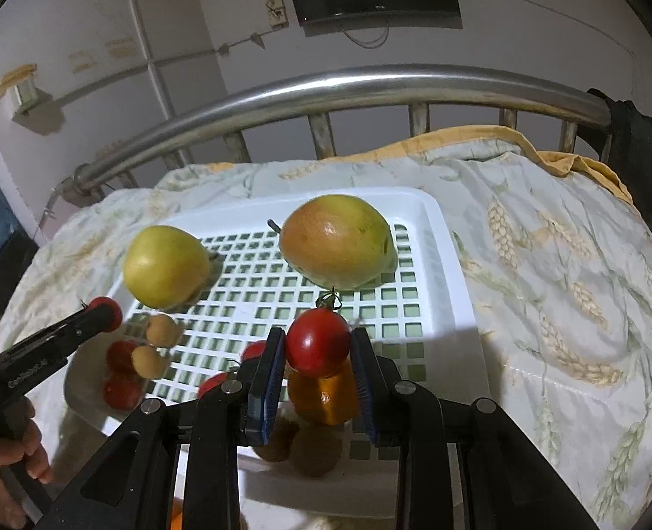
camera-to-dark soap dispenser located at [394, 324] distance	Not in the image
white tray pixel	[443, 254]
